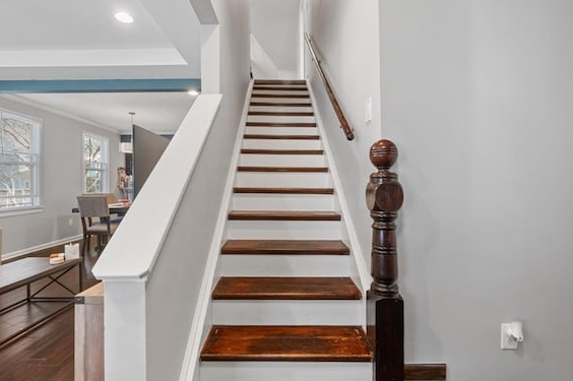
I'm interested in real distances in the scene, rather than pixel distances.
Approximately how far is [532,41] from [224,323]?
6.43 ft

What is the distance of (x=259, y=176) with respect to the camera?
243cm

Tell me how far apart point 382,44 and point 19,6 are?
10.9 feet

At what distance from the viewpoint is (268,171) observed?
2441mm

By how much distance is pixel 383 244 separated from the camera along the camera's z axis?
48.7 inches

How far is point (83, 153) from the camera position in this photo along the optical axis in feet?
21.8

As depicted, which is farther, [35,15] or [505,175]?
[35,15]

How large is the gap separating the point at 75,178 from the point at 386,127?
23.4ft

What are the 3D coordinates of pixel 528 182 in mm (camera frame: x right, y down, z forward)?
(1079, -38, 1339)

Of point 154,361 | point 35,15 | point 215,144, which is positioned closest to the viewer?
point 154,361

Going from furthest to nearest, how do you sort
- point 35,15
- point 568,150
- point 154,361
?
point 35,15, point 568,150, point 154,361

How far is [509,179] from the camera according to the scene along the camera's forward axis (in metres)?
1.34

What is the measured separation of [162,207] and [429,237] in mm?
1123

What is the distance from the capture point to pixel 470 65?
1.32m

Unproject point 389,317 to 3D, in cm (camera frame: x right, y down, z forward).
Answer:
(42, 52, 124)

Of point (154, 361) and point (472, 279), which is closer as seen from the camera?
point (154, 361)

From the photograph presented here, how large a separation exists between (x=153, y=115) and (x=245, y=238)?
587 cm

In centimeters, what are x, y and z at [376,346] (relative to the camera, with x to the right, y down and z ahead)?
(37, 65, 126)

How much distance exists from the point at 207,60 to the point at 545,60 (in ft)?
6.01

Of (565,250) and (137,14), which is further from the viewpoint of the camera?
(137,14)

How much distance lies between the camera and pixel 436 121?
4.33ft

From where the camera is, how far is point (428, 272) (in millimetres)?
1334

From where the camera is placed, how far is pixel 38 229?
5.41m
